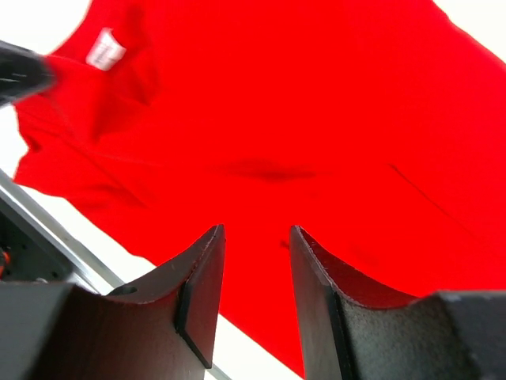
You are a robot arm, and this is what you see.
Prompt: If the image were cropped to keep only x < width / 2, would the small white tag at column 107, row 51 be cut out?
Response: no

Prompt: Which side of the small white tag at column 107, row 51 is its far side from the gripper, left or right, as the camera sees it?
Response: left

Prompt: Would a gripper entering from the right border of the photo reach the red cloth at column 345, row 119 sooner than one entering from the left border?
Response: yes

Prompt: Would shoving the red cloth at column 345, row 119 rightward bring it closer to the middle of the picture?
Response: no

